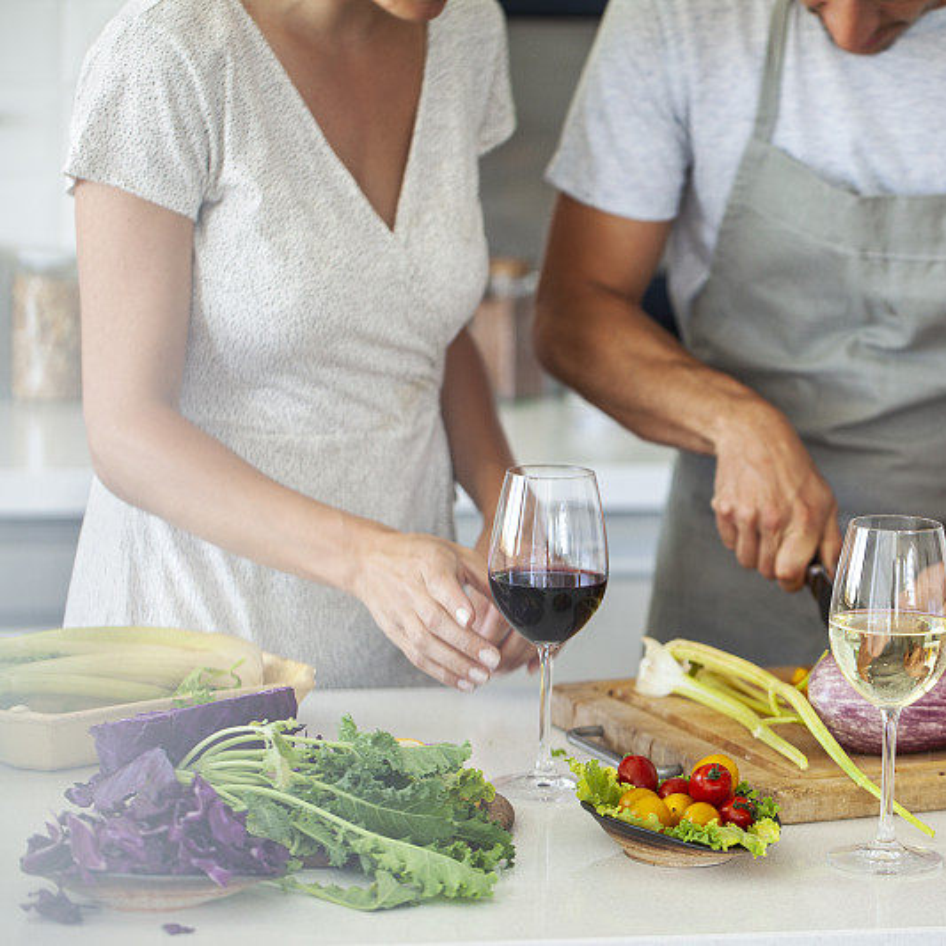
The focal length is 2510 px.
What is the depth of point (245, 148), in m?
1.752
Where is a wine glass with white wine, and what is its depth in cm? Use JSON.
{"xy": [890, 652], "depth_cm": 141.6}
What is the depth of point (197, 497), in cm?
168.6
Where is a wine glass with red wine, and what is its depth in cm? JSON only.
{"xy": [545, 584], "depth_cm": 152.8}
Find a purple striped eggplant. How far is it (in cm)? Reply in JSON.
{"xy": [938, 712], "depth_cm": 159.7}
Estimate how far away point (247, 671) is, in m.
1.648
